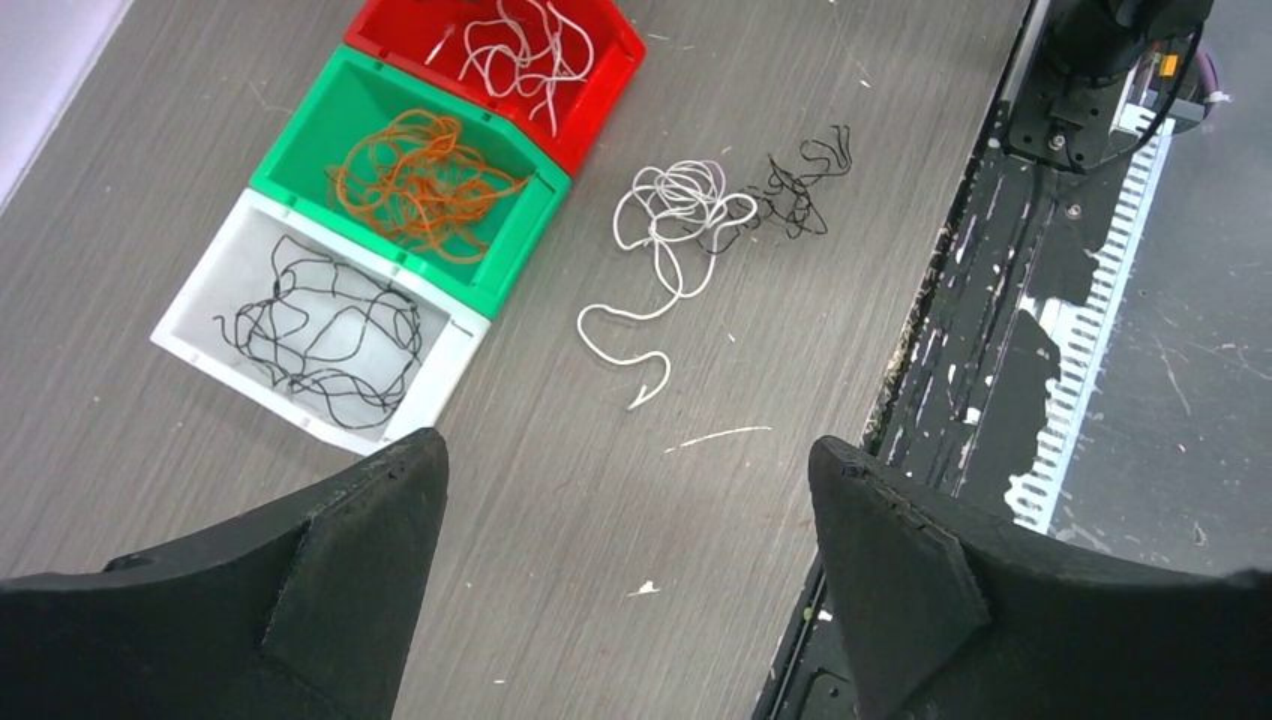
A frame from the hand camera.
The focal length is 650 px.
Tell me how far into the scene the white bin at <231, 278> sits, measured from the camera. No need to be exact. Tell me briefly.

Approximately 44 centimetres.

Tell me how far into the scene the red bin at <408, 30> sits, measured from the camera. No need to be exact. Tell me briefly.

Approximately 50 centimetres.

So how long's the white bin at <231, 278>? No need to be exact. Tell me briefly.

It's about 19 centimetres long.

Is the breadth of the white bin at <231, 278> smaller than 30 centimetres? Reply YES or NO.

YES

